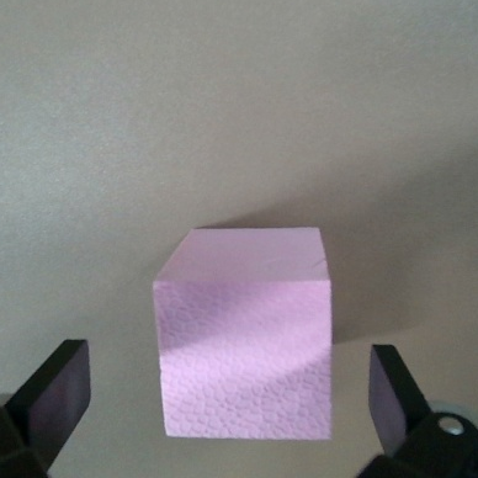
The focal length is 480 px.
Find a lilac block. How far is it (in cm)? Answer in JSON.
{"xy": [240, 293], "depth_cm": 15.7}
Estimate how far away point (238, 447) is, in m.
0.24
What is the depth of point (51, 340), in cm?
23.9
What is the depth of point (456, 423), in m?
0.10
